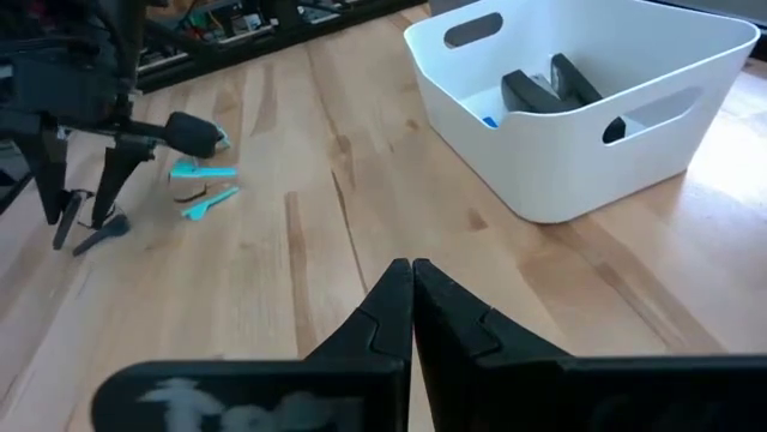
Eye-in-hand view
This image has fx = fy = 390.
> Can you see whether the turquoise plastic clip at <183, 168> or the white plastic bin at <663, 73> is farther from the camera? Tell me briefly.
Farther: the turquoise plastic clip
